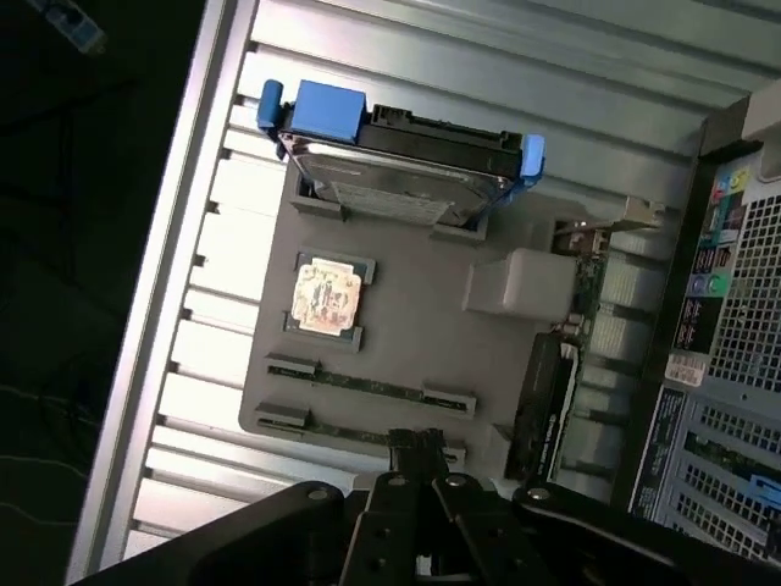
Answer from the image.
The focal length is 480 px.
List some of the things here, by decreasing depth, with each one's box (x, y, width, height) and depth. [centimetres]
- gray plastic holder board: [239, 165, 306, 309], 34.0 cm
- CPU processor chip: [290, 258, 72, 79], 32.5 cm

